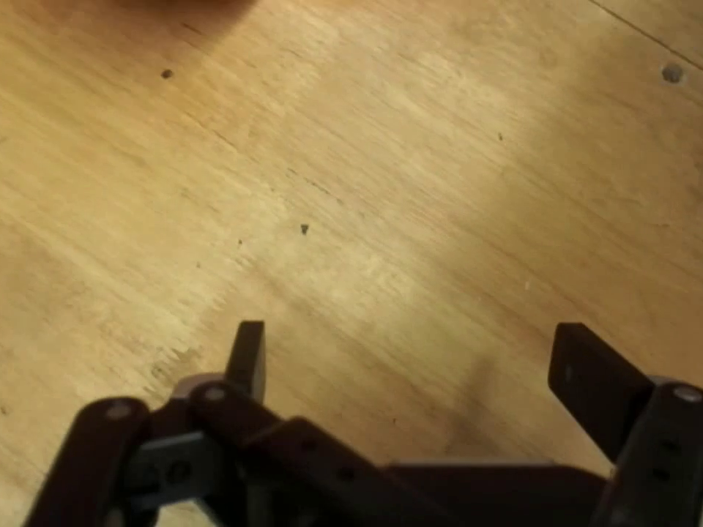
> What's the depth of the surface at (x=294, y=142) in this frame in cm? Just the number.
23.2
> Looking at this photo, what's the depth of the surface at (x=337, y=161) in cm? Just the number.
23.2
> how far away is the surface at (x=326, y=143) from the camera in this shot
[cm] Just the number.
23.3
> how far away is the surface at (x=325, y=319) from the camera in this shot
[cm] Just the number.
22.3
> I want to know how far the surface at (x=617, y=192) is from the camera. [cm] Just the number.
24.1
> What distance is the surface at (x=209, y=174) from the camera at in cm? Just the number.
22.7
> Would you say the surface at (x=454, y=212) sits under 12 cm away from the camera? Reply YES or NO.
NO.
